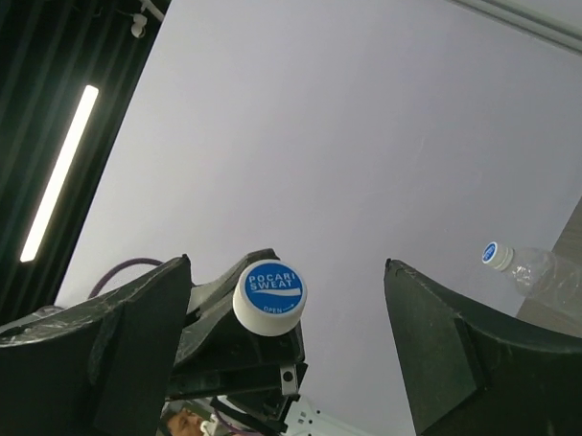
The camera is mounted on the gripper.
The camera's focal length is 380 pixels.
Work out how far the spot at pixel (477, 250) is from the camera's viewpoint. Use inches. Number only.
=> 30.8
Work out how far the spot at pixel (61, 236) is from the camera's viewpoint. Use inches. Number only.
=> 98.8
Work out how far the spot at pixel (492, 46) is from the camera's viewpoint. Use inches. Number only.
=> 29.6
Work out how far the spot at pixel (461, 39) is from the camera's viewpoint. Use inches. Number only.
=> 29.9
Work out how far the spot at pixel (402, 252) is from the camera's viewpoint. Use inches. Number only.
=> 31.7
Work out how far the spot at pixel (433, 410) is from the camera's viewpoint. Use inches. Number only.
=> 3.8
